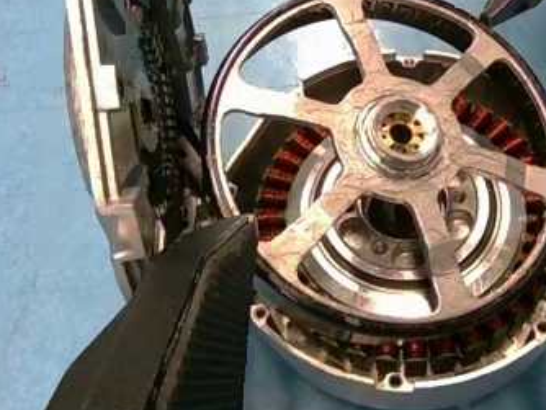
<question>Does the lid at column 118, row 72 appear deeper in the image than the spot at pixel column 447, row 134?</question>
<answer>no</answer>
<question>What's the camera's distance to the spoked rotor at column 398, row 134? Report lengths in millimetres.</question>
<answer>139 millimetres</answer>
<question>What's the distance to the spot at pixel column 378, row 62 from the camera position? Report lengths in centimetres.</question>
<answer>14.4 centimetres</answer>
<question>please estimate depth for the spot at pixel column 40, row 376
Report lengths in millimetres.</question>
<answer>189 millimetres</answer>
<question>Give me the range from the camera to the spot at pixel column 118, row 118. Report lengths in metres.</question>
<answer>0.097 metres</answer>
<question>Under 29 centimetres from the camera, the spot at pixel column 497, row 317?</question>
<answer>yes</answer>
